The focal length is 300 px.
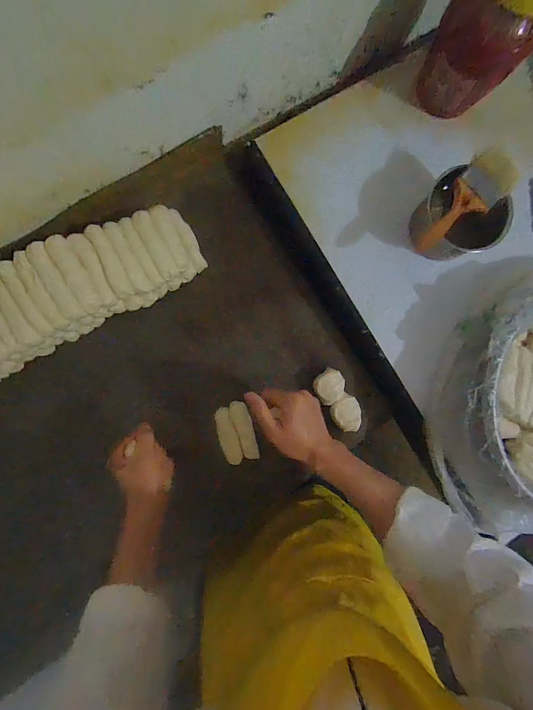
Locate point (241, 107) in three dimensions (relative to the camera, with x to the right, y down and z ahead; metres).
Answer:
(-0.042, -0.412, 0.504)

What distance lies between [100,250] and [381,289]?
0.469 metres

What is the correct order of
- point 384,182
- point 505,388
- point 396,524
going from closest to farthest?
point 396,524 → point 505,388 → point 384,182

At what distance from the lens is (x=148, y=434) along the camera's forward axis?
444mm

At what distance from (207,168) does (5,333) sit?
41.6 cm

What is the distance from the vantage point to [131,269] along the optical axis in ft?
1.610

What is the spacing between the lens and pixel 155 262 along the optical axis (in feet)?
1.644

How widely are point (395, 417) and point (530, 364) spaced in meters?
0.209

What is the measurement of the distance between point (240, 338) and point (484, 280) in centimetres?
43.4

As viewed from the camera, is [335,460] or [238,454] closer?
[335,460]

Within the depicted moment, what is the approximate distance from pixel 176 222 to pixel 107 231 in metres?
0.111

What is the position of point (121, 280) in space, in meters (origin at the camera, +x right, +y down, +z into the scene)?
(-0.231, -0.120, 0.483)

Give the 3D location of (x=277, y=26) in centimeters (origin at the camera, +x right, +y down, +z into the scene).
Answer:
(1.6, -48.2, 44.5)

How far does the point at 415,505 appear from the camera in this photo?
35.1 centimetres

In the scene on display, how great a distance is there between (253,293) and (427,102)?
1.446 feet

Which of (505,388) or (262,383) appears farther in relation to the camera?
(262,383)

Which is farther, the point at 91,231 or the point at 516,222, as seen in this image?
the point at 516,222

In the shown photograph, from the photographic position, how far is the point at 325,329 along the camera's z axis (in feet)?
1.802

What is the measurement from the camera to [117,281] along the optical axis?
0.481 meters

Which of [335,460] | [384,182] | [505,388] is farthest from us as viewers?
[384,182]

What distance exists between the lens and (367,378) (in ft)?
1.760

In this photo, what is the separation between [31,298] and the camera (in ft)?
1.487

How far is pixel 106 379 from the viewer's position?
2.090ft
